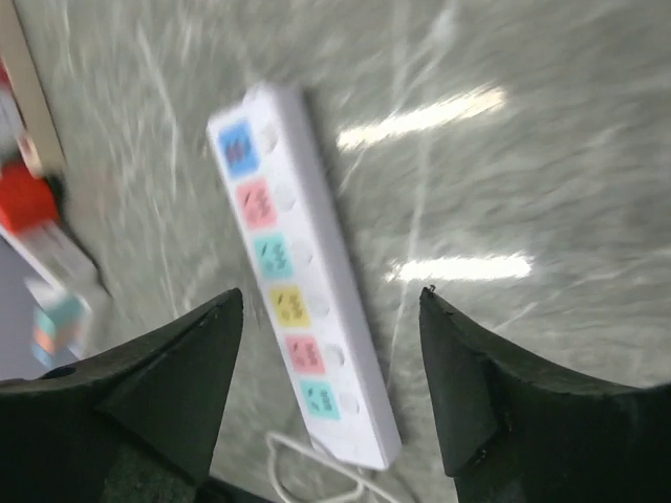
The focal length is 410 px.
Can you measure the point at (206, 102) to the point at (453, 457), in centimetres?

33.9cm

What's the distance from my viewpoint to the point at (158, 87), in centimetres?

37.9cm

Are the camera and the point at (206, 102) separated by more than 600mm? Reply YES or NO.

NO

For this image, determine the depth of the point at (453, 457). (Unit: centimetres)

10.3cm

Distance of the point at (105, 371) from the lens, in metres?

0.076m

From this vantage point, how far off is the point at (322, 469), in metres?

0.422m

